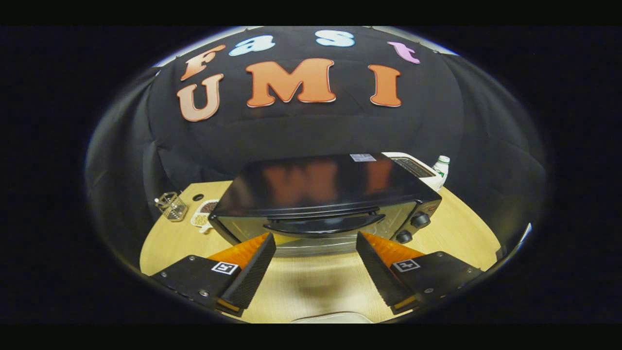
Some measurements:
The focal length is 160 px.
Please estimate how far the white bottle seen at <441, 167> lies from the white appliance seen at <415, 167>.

Around 10.6 centimetres, point to point.

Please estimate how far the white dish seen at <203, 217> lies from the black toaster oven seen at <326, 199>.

Around 45.2 centimetres, point to point.

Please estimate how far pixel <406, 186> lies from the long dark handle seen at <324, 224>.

Around 16.3 centimetres, point to point.

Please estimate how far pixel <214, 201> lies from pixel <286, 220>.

Around 48.2 centimetres, point to point.

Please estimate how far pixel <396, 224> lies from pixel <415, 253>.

Around 17.4 centimetres, point to point.

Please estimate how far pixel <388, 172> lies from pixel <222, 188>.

Around 66.4 centimetres, point to point.

